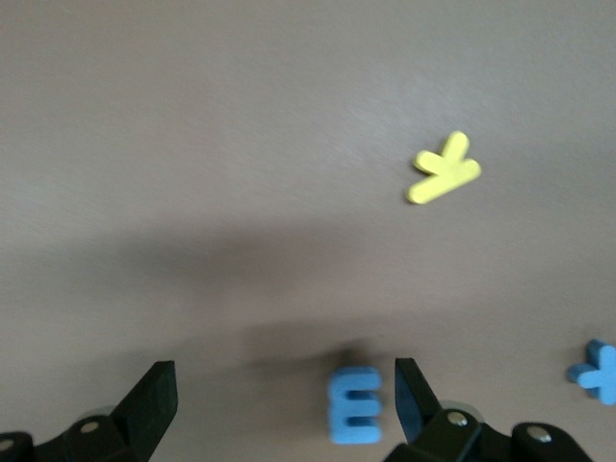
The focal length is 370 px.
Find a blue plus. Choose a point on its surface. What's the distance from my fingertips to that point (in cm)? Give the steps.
Where the fingertips would meet: pixel (285, 368), depth ~ 16.4 cm
Blue plus: pixel (599, 372), depth ~ 17.6 cm
Forward = object depth - fingertip depth = 17.6 - 16.4 = 1.2 cm
Right of the fingertips ~ 14.9 cm
Down from the fingertips ~ 0.7 cm
Distance = sqrt(forward**2 + right**2 + down**2) = sqrt(1.2**2 + 14.9**2 + 0.7**2) = 15.0 cm
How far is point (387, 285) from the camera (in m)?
0.179
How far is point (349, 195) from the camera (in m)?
0.174
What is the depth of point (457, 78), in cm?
16.9
